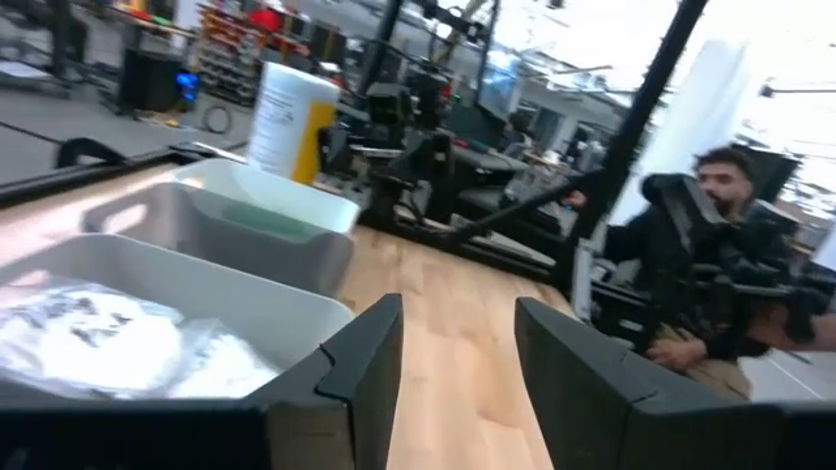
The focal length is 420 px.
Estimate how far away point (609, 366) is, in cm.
6.8
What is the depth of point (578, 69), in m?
3.770
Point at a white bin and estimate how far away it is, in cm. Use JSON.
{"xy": [227, 178], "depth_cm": 52.8}
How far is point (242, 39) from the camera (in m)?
3.849
